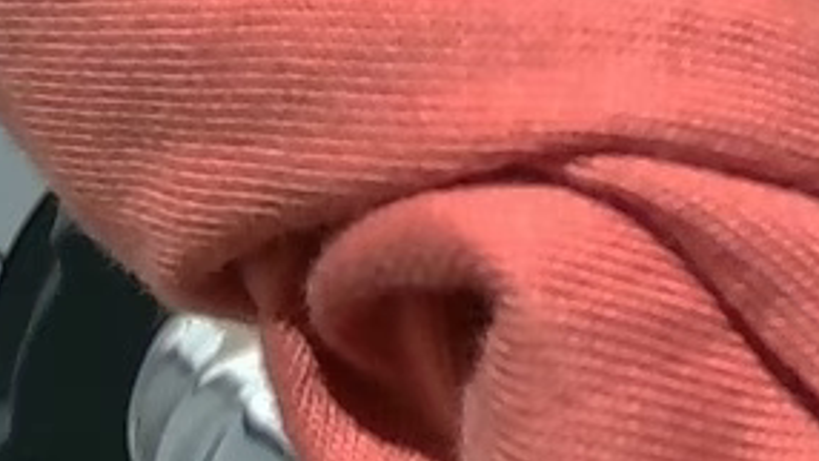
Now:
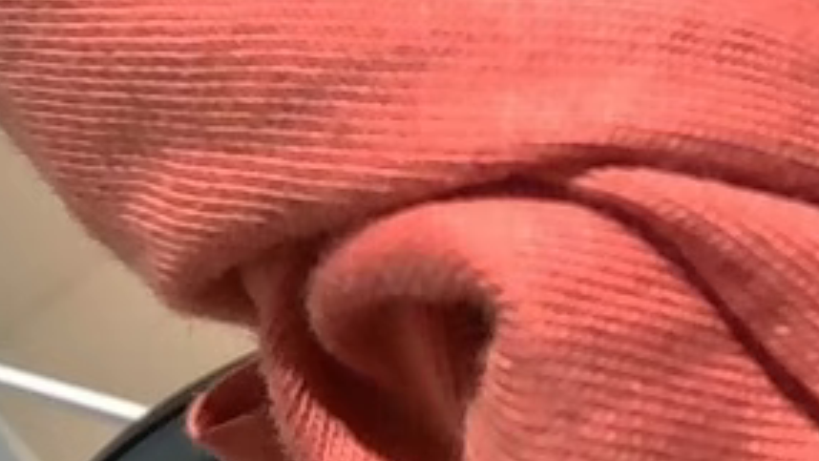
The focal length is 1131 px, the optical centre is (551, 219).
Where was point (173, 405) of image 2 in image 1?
hidden
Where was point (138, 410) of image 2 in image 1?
hidden
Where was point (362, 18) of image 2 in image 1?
moved
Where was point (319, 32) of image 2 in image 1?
moved
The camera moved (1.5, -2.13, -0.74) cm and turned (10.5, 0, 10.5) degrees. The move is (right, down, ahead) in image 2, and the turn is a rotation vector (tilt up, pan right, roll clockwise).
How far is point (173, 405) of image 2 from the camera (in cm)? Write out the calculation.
Same point in image 1: hidden, so can't triangulate
Depth ~ 37.3 cm
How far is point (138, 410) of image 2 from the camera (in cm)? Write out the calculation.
Same point in image 1: hidden, so can't triangulate
Depth ~ 78.2 cm
